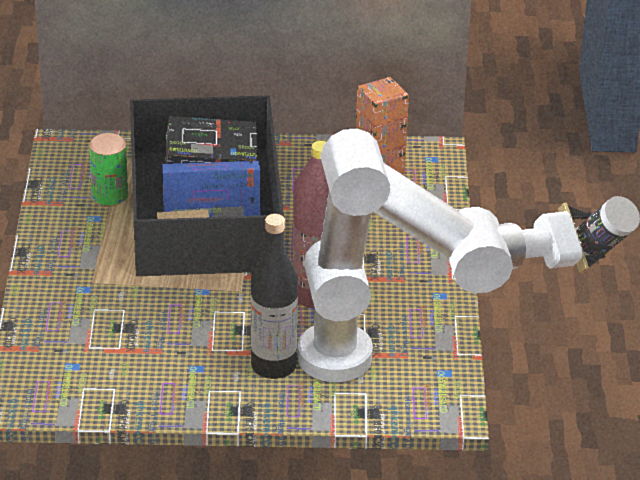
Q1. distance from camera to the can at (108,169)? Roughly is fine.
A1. Depth: 13 ft.

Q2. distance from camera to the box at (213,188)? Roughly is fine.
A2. Depth: 13 ft.

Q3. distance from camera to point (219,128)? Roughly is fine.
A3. Depth: 13 ft.

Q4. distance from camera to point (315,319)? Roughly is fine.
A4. Depth: 12 ft.

